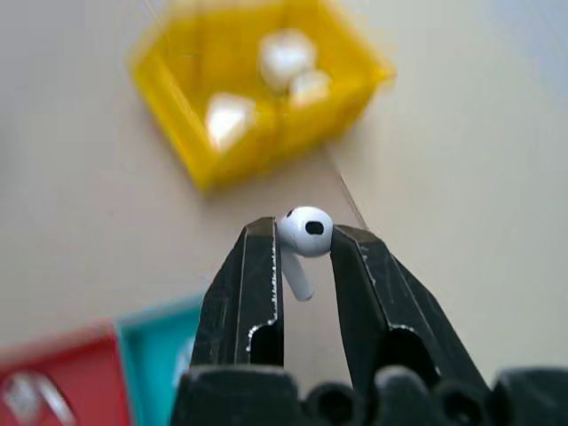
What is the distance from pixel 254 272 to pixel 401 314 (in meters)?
0.028

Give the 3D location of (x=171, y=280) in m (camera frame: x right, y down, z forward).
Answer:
(-0.069, 0.043, 0.226)

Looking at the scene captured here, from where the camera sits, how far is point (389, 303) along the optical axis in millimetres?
63

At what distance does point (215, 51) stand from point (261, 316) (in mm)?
271

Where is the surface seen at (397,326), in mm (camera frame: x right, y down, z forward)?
(20, 20, 60)

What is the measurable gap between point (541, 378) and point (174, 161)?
255mm

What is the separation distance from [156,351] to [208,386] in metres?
0.166

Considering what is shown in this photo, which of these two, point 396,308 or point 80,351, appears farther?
point 80,351

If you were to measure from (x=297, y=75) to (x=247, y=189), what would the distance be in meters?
0.112

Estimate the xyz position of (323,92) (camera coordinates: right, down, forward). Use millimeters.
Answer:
(31, -84, 245)

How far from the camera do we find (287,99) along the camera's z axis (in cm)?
30.9

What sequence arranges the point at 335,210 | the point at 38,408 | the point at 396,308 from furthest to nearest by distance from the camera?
1. the point at 335,210
2. the point at 38,408
3. the point at 396,308

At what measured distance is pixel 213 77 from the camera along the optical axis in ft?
0.979

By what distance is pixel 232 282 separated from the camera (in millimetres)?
67

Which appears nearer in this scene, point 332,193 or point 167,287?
point 167,287

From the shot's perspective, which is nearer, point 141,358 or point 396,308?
point 396,308

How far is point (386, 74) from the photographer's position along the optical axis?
0.921 feet

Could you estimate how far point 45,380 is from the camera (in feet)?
0.594

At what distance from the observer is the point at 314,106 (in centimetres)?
24.5

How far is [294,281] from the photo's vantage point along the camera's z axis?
0.120m

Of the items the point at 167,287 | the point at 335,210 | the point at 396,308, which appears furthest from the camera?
the point at 335,210

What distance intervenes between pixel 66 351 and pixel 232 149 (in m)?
0.148

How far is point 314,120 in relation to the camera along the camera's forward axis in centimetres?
26.3
